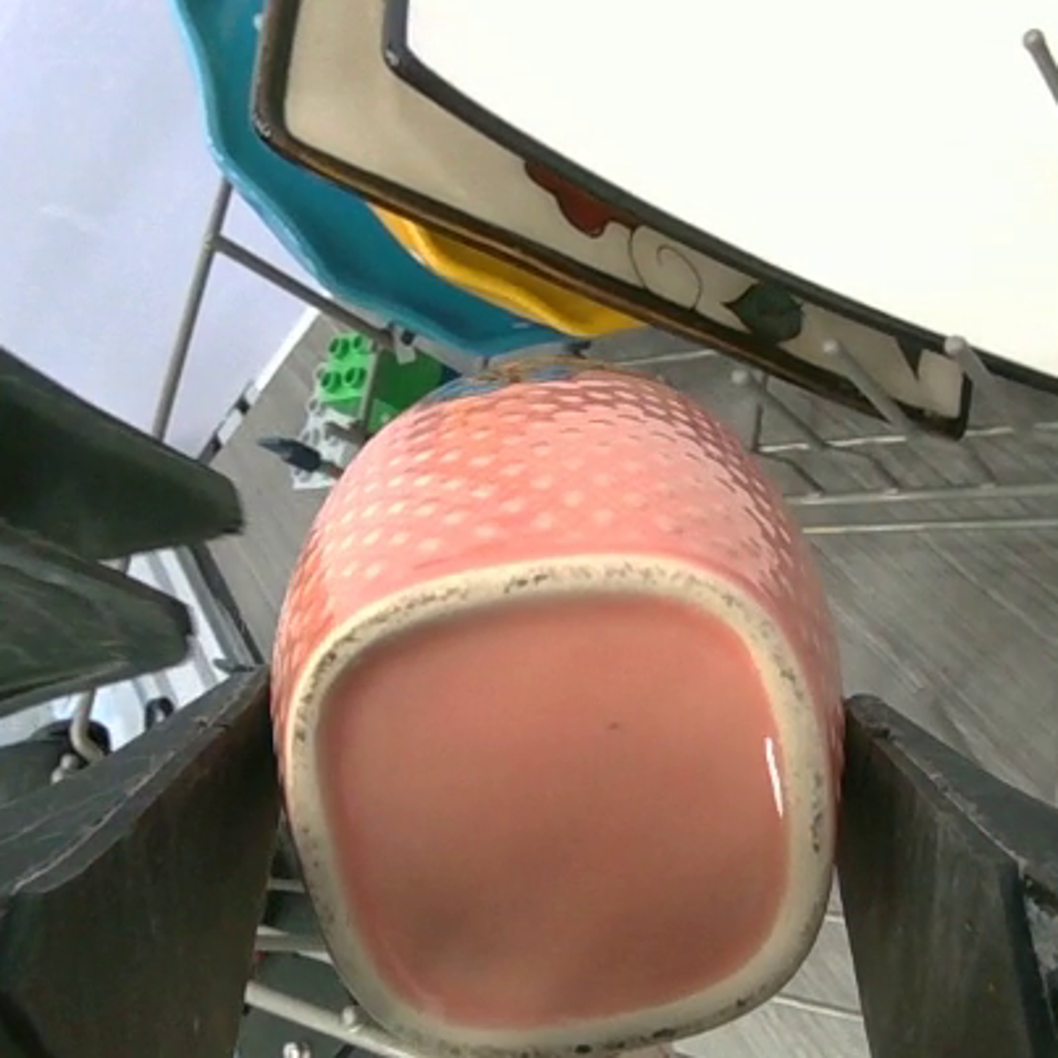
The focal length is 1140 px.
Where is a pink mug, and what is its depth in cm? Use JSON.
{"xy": [560, 691], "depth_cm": 10.4}
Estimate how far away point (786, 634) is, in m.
0.10
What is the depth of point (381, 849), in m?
0.11
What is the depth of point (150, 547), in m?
0.27
